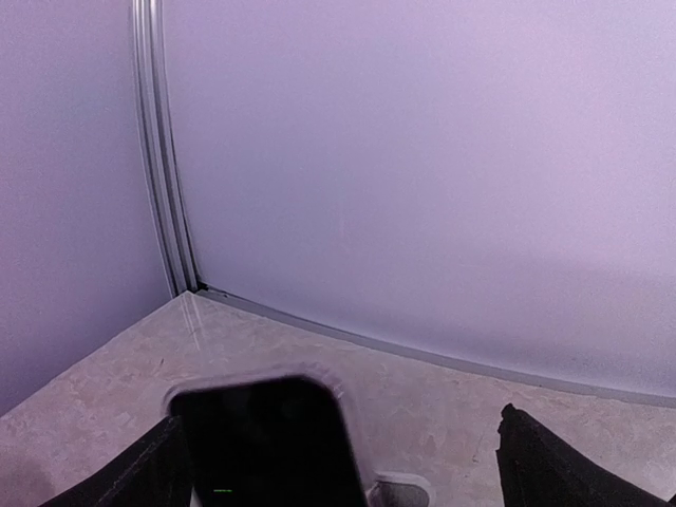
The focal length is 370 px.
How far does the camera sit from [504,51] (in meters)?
0.233

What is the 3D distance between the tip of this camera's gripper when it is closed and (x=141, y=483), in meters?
0.055

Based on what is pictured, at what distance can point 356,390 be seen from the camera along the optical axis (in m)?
0.305

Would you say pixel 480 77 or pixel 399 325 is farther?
pixel 399 325

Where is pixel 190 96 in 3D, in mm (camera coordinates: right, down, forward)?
(-175, -186, 390)

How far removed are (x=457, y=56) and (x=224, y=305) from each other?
36.6 cm

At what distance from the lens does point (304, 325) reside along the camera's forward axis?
417 mm

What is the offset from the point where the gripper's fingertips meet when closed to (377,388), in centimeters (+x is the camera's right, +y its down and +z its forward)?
(3.2, 6.4, 21.2)

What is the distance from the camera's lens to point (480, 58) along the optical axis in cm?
24.4

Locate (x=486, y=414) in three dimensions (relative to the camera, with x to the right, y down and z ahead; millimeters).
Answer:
(119, 130, 268)

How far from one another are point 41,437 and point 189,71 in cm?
41.6

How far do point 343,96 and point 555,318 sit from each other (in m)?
0.271

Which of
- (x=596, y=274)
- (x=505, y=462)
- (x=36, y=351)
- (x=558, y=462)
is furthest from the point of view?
(x=36, y=351)

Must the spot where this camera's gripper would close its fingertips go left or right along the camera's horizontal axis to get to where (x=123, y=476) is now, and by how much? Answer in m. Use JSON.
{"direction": "left", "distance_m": 0.047}

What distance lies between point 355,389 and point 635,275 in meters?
0.259

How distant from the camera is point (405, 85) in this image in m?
0.280

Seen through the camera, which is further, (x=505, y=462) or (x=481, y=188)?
(x=481, y=188)

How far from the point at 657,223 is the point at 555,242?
0.092 m

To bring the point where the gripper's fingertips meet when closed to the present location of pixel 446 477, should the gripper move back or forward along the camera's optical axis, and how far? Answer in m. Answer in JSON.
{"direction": "forward", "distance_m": 0.124}

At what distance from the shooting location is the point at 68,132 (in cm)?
32.6

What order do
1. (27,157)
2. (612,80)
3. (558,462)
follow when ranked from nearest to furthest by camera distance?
1. (558,462)
2. (612,80)
3. (27,157)

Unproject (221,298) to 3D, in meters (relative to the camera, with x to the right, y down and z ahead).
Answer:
(-0.160, 0.060, 0.488)

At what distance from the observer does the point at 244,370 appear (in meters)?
0.332

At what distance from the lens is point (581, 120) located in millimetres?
225

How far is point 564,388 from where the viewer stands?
0.293m

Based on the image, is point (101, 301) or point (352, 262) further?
point (101, 301)

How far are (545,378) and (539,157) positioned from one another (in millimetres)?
208
